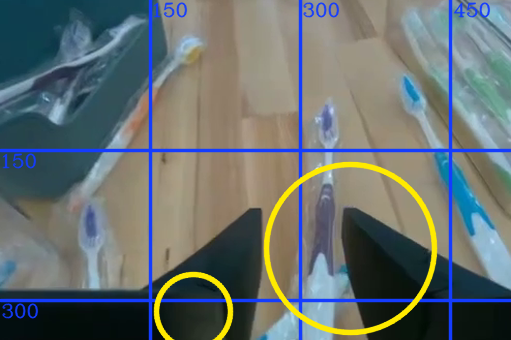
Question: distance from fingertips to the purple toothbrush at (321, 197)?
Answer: ~0.101 meters

